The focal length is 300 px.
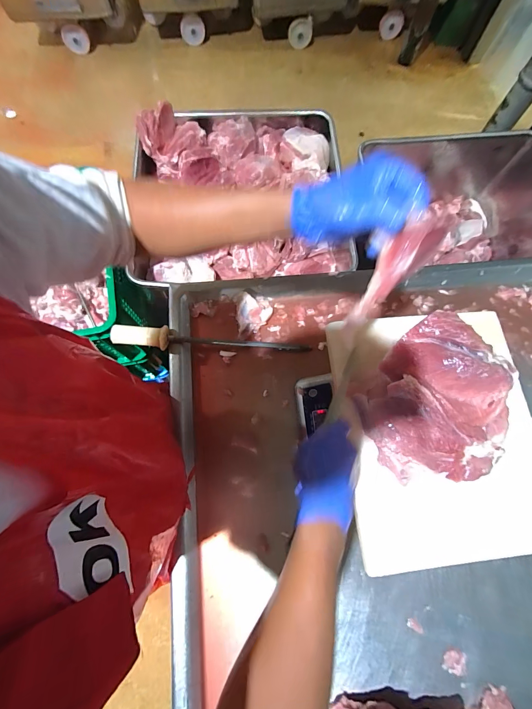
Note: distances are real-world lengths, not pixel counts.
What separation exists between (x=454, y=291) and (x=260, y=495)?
0.613m

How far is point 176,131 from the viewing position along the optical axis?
1034 millimetres

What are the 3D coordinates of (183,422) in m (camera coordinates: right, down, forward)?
(-0.158, 0.130, 0.585)

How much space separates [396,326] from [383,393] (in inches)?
5.07

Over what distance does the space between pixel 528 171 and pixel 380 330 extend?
1.216m

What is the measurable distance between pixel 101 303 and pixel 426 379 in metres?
0.934

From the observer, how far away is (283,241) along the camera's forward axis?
100.3 cm

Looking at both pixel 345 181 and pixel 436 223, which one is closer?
pixel 436 223

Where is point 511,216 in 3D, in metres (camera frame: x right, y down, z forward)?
(1.034, -0.581, 1.282)

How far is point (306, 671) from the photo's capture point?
0.230m

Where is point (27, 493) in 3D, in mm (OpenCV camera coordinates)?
(-139, 82, 178)

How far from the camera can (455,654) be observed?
49.4 cm

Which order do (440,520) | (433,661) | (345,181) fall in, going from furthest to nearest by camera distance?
1. (433,661)
2. (440,520)
3. (345,181)

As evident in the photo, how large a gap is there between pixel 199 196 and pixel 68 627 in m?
0.360

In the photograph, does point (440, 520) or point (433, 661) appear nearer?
point (440, 520)

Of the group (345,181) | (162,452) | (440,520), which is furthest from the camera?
(440,520)

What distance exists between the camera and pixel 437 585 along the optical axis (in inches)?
20.59

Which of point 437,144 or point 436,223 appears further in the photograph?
point 437,144

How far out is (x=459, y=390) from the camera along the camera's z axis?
42.2cm

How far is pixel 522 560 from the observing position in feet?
1.732

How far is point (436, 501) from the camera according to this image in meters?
0.458

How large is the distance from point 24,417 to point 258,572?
1.753 ft

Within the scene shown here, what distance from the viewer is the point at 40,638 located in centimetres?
14.2
